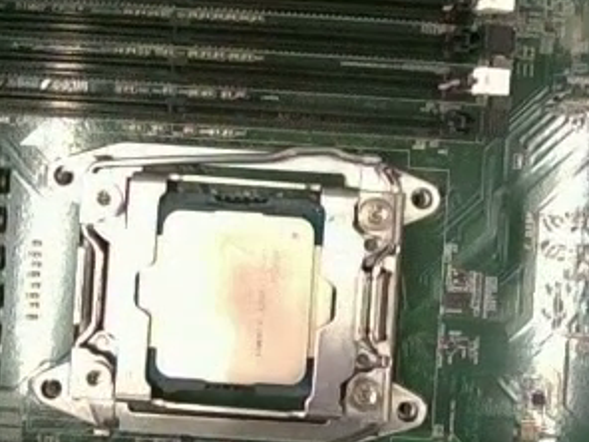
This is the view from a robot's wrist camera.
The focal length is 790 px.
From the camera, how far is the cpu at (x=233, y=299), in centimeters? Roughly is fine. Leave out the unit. 20
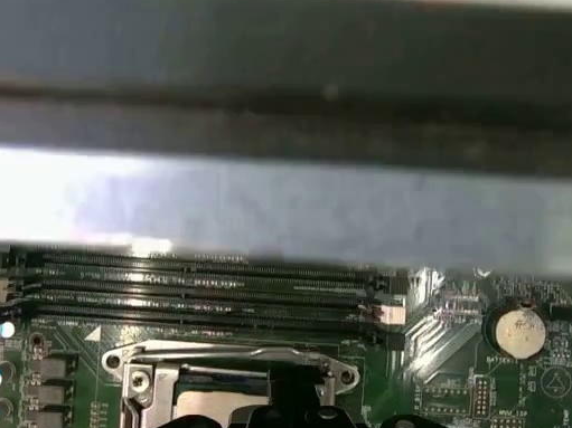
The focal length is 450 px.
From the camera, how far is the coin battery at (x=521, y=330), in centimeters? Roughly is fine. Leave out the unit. 18
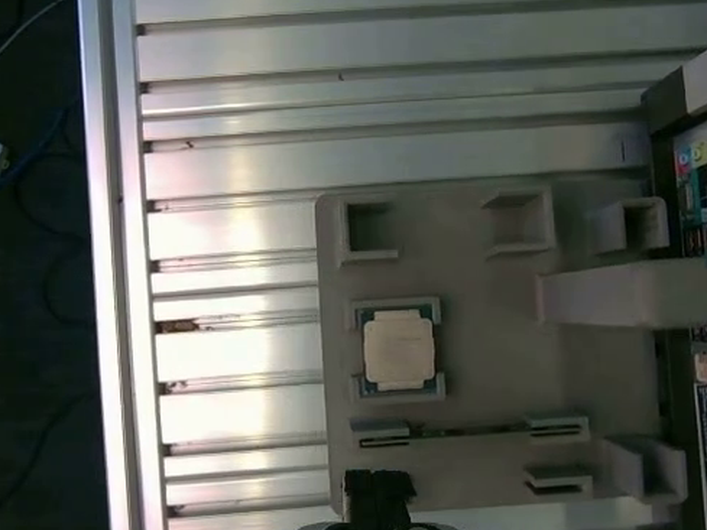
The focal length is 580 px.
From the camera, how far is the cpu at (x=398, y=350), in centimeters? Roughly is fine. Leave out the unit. 35
